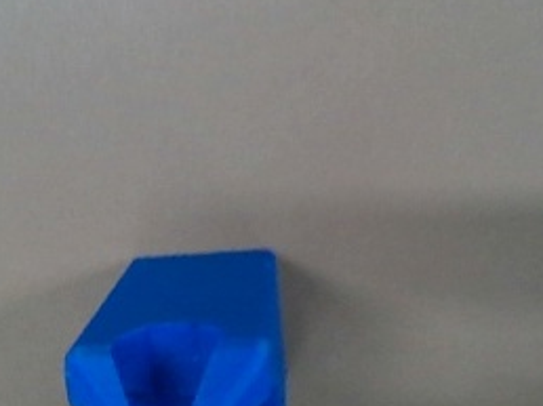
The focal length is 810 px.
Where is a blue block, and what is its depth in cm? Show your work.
Location: (175, 371)
Endpoints: (70, 398), (283, 392)
Size in the image = sqrt((283 - 70)**2 + (398 - 392)**2) = 213 px
True size ~ 4.7 cm
Distance from the camera = focal length * true size / size in the image = 810 * 4.7 / 213 = 17.9 cm
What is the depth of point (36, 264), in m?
0.258
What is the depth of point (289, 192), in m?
0.247
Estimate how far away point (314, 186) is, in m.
0.246
